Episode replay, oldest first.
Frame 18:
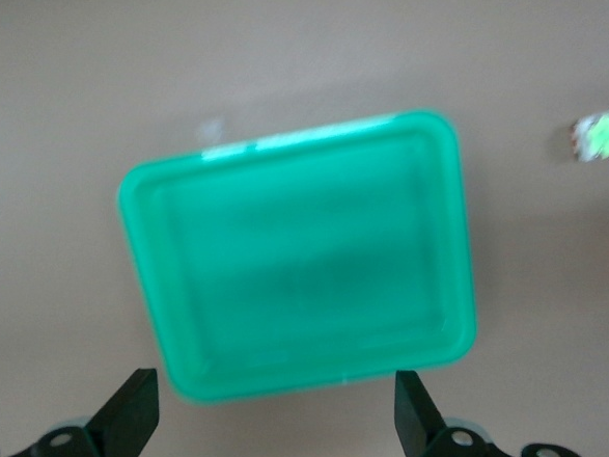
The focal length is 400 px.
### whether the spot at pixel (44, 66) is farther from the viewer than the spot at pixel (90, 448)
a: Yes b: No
a

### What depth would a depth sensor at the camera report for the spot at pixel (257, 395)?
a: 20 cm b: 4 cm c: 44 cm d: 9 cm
c

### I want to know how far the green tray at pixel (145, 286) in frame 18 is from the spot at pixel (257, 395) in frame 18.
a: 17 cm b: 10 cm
a

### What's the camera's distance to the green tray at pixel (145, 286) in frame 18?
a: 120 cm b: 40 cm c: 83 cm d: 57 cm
b

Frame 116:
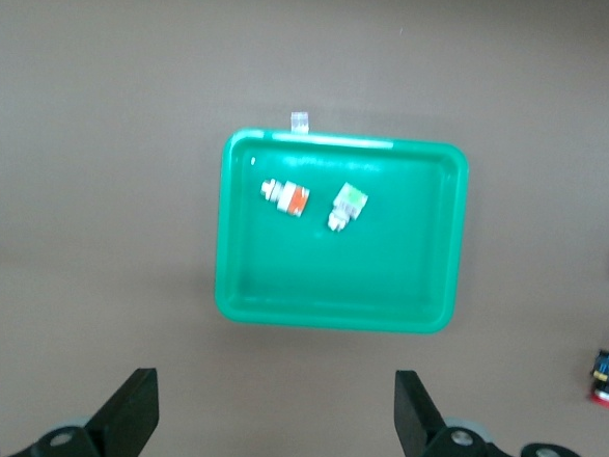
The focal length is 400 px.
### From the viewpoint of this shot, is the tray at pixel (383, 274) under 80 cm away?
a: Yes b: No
a

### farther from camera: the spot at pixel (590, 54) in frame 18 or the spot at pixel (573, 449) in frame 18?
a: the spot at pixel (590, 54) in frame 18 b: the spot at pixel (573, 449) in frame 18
b

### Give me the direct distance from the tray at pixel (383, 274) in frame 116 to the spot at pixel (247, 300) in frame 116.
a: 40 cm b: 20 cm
b

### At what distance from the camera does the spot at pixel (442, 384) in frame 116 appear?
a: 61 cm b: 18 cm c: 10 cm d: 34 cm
a

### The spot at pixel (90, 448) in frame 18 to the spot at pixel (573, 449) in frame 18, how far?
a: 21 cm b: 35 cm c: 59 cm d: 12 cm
c

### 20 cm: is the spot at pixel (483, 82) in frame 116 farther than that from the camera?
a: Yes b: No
a

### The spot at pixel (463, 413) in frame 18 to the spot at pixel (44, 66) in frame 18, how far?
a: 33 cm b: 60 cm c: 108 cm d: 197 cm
b

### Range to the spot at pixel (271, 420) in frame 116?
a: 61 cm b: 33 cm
a

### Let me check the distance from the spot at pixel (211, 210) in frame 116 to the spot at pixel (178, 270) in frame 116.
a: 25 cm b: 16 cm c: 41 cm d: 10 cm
d

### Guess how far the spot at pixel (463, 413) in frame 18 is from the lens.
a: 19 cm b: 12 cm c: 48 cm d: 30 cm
c

